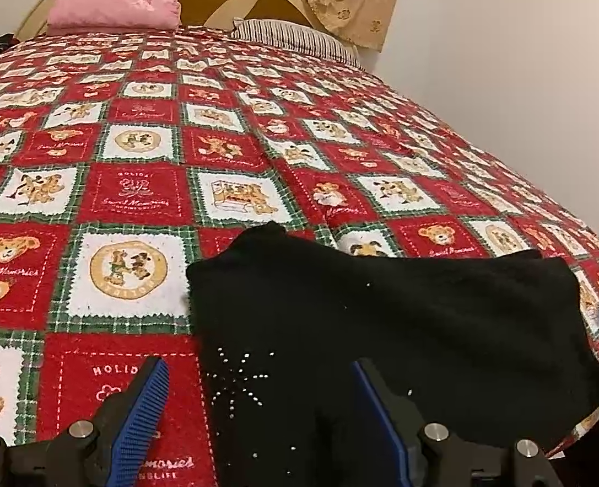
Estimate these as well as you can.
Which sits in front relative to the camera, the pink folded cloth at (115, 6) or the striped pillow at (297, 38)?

pink folded cloth

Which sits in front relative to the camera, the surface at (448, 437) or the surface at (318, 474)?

surface at (448, 437)

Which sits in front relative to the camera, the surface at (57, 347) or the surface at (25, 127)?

surface at (57, 347)

